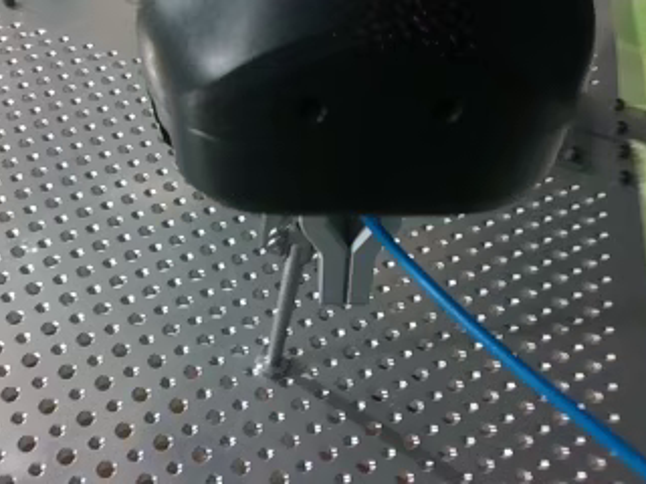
> Depth check: which is nearer the camera, the upright post seen at column 283, row 319 or the spot at pixel column 198, row 307?
Depth-wise, of the upright post seen at column 283, row 319 and the spot at pixel column 198, row 307, the nearer is the upright post seen at column 283, row 319.
> Please identify which of the spot at pixel column 598, row 309 and the spot at pixel column 346, row 448 is nearest the camera.
Looking at the spot at pixel column 598, row 309 and the spot at pixel column 346, row 448, what sits nearer the lens is the spot at pixel column 346, row 448.
> Could you estimate how far the spot at pixel column 299, row 349 is from the camera? No need to be exact.
The spot at pixel column 299, row 349 lies at roughly 0.34 m from the camera.
